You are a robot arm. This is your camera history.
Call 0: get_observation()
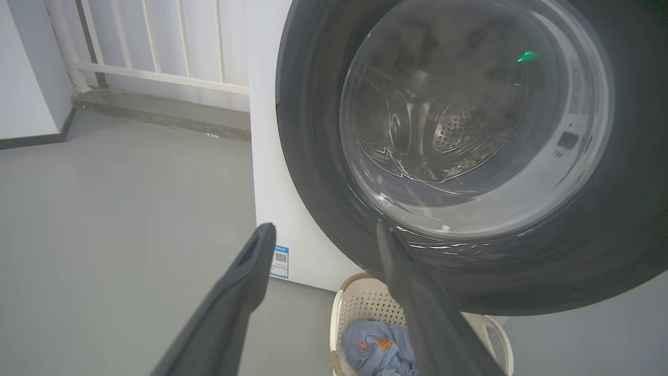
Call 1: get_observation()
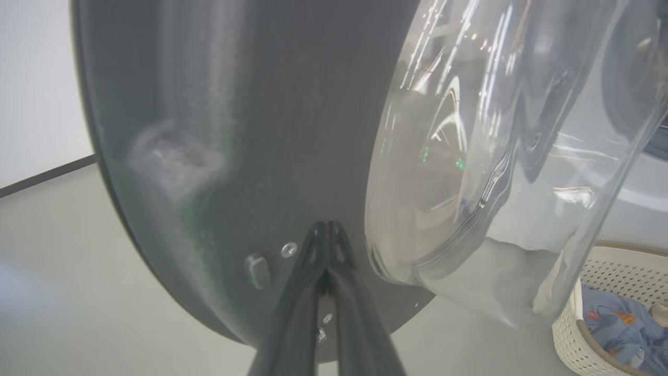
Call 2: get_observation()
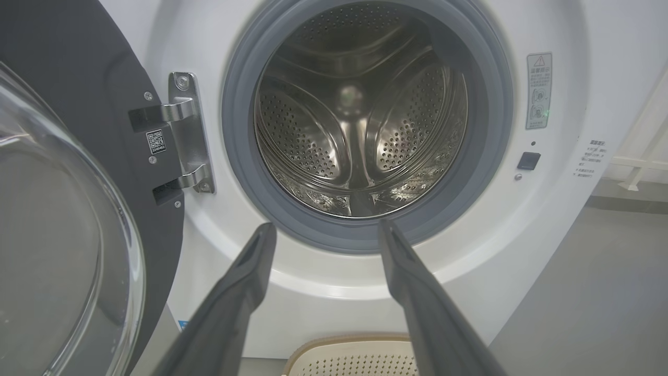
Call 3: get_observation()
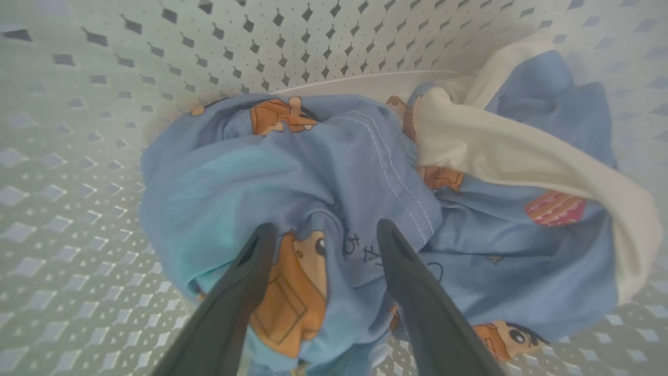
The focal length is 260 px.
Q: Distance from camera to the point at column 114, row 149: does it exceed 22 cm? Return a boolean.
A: false
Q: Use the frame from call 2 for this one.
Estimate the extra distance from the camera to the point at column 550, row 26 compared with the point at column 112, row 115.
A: 4.7 cm
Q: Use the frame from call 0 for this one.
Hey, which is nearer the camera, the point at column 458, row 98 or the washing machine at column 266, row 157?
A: the point at column 458, row 98
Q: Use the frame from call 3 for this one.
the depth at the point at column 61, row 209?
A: 9.0 cm
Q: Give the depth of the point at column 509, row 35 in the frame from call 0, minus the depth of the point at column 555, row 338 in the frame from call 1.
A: -12.3 cm
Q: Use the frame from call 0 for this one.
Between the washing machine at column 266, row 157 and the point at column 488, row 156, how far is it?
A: 36.6 cm
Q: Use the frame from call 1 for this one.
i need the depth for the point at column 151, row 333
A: 53.9 cm
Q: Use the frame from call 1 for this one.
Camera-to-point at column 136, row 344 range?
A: 52.2 cm
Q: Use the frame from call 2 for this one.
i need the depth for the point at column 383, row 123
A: 59.4 cm
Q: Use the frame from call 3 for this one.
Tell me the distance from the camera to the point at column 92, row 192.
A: 10.1 cm
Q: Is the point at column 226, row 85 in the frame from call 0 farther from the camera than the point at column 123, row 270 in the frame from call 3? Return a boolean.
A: true
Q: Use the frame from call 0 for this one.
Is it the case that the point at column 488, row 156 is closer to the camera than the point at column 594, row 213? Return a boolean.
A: false
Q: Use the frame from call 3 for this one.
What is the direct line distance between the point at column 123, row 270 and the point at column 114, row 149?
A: 5.7 cm
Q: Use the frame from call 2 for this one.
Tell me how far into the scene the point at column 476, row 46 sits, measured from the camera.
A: 23.7 cm
